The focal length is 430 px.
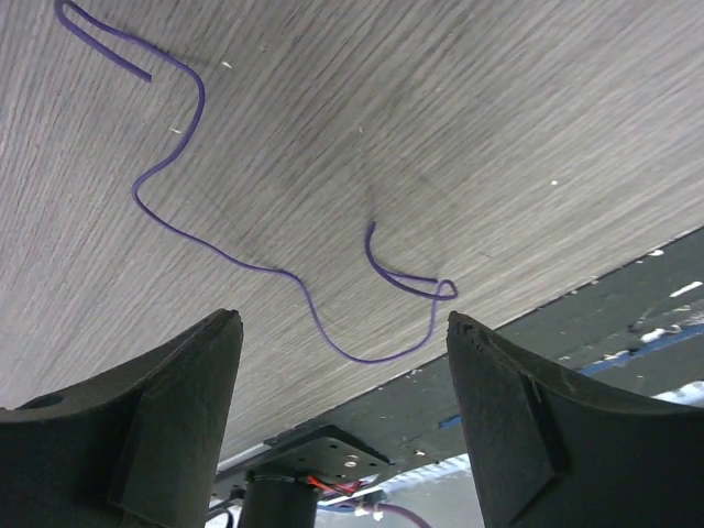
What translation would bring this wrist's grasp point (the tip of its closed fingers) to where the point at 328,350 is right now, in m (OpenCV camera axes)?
(-0.011, 0.030, 0.100)

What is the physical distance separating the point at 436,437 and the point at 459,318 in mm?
199

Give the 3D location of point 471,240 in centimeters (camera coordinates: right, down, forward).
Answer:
(5.0, -1.1, 18.5)

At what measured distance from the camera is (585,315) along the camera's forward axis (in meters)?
0.210

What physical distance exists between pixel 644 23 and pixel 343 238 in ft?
0.408

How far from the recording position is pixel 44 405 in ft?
0.224

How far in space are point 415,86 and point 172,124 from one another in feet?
0.293

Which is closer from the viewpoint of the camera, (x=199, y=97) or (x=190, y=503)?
(x=190, y=503)

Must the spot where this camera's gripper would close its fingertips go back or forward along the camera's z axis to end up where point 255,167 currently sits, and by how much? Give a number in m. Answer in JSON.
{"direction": "forward", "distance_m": 0.019}

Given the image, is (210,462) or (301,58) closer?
(210,462)

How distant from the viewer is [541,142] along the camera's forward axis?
0.496 feet

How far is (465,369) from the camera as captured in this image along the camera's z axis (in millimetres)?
126

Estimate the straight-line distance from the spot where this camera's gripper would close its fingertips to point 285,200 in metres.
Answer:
0.059

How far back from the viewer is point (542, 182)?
0.162m

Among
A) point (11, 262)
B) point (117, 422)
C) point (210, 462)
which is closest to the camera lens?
point (117, 422)

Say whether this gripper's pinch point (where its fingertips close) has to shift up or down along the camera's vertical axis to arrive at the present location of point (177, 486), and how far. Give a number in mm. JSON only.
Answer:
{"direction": "down", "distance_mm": 30}

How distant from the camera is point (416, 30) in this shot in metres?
0.130

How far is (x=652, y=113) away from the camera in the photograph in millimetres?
141

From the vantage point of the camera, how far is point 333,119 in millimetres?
152

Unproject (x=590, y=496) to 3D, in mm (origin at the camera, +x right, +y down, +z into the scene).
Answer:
(36, 35, 65)

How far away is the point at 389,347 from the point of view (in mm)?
243

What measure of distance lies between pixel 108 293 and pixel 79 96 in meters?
0.113

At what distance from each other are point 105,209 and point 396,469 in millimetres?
284

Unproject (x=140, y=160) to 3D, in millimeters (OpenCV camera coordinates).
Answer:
(-85, -42, 170)

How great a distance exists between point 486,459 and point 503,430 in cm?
1.6

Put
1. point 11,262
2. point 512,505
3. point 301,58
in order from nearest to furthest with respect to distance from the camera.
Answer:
point 512,505, point 301,58, point 11,262

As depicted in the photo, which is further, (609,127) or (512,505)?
(609,127)
